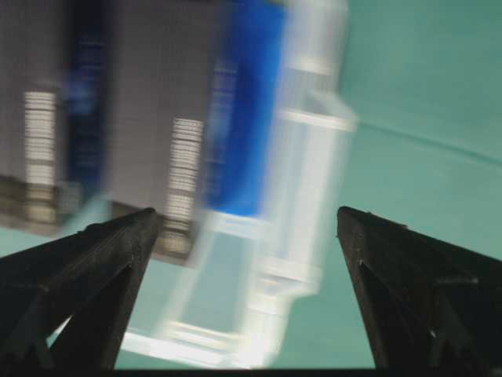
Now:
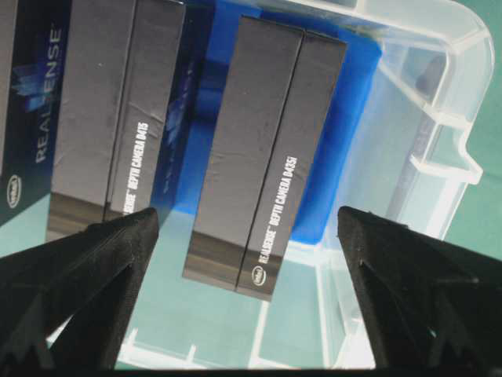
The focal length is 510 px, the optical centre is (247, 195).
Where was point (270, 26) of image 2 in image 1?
out of view
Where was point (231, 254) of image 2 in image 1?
hidden
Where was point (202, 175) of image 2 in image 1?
hidden
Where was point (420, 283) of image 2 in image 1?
on the gripper
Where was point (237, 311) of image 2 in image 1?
[161, 281]
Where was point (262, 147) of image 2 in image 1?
[156, 111]
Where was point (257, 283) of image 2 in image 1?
[168, 249]
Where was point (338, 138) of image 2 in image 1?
[258, 106]
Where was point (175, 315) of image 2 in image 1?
hidden
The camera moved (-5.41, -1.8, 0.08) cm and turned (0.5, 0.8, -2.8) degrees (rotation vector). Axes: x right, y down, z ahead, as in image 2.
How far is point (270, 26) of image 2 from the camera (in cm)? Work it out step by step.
In image 1: out of view, so can't triangulate
Estimated depth ≈ 23.3 cm
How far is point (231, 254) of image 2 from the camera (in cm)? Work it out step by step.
In image 1: hidden, so can't triangulate
Estimated depth ≈ 27.4 cm
